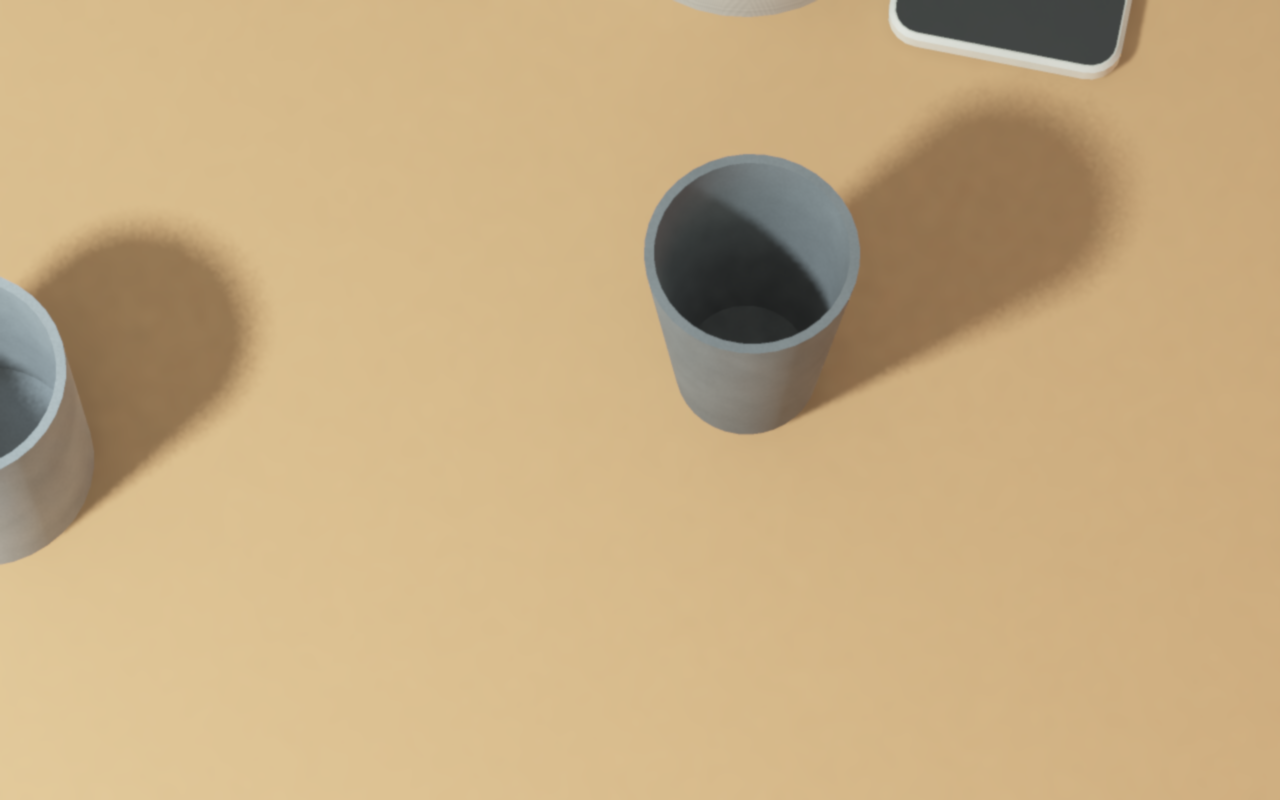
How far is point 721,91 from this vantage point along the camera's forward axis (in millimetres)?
1587

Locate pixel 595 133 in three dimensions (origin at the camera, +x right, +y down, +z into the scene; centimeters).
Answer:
(-1.5, -8.7, 158.2)

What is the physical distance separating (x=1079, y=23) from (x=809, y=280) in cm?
14.2

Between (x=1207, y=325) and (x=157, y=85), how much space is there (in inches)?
13.82

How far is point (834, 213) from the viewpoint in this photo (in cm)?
147.2

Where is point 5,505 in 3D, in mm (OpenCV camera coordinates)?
(-194, 32, 1484)

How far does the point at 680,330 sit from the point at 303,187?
0.577ft

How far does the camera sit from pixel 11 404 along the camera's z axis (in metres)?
1.544

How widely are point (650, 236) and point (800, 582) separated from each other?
13.2 cm

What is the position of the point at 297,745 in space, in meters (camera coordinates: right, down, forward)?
(-0.107, 0.108, 1.507)

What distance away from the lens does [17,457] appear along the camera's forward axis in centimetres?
145.8

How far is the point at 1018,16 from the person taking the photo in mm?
1587

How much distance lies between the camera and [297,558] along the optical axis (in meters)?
1.529

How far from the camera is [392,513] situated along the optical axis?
5.035ft

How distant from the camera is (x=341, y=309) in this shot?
1560 mm

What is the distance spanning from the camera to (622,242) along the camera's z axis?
156.8 centimetres

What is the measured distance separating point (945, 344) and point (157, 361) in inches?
9.96

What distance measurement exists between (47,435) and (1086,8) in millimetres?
375
